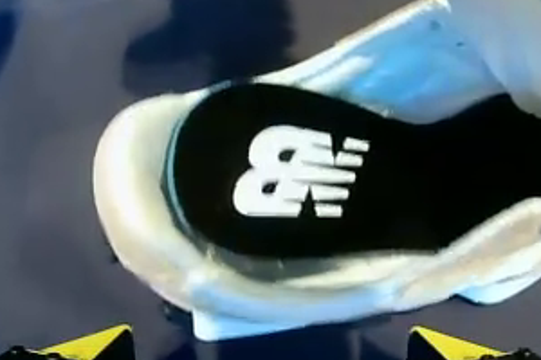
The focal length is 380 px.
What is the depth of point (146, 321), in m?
0.19
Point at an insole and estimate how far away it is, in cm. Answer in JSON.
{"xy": [280, 171], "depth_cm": 12.2}
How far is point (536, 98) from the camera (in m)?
0.11
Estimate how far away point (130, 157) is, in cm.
9.2
